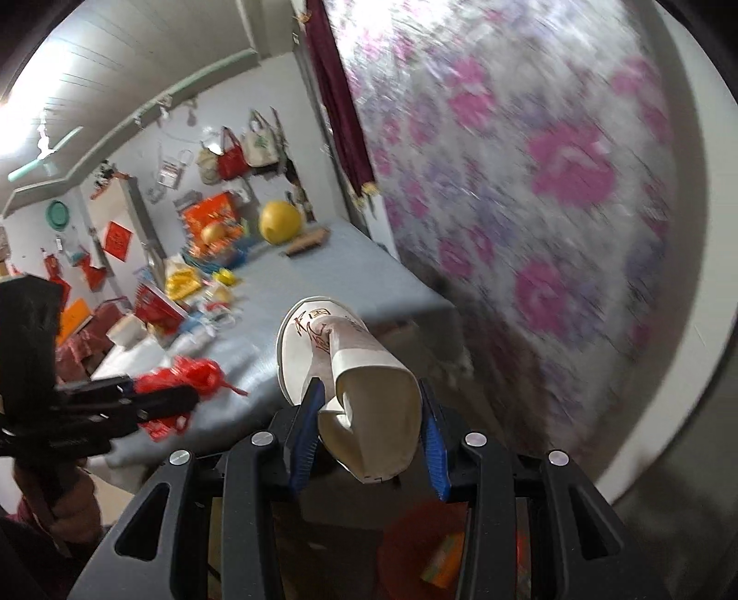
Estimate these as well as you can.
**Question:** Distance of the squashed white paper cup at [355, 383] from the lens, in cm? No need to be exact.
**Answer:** 10 cm

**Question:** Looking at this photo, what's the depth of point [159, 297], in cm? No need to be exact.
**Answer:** 38 cm

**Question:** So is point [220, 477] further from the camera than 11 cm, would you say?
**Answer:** no

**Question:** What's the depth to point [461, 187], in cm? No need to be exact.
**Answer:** 41 cm

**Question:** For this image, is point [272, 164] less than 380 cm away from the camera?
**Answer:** yes

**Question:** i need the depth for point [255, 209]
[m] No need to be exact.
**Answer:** 2.46 m

